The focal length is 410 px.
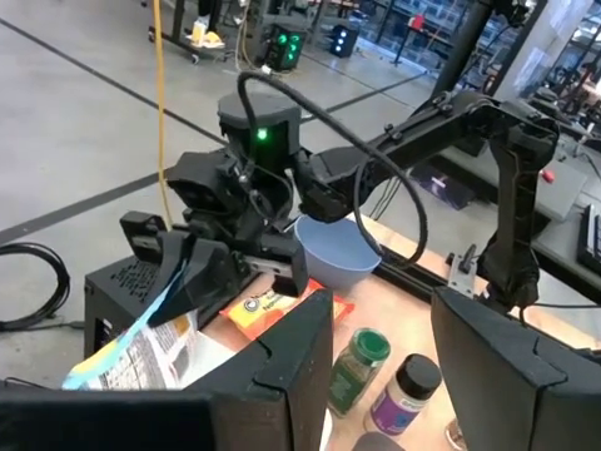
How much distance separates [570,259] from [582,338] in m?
0.203

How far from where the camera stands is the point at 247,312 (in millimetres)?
525

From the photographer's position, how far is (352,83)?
4.755 metres

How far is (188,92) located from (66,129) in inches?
45.86

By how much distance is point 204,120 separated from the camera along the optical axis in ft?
9.749

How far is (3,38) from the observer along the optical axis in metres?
3.020

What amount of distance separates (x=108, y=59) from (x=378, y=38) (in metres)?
3.291

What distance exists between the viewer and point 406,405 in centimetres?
41.4

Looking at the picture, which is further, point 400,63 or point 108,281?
point 400,63

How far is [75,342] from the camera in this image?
1328 mm

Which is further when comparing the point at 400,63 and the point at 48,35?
the point at 400,63

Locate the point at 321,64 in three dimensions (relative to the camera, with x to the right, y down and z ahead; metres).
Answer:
(0.266, -1.987, 5.020)

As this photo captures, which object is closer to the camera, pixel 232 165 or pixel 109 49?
pixel 232 165

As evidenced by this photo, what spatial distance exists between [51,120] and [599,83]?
532.6 centimetres

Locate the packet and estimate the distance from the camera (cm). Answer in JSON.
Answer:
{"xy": [144, 351], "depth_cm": 31.3}

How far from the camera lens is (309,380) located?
0.236 feet

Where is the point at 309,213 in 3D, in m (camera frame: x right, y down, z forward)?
(0.012, -0.013, 0.451)

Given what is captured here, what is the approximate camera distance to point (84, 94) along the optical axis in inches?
107.19
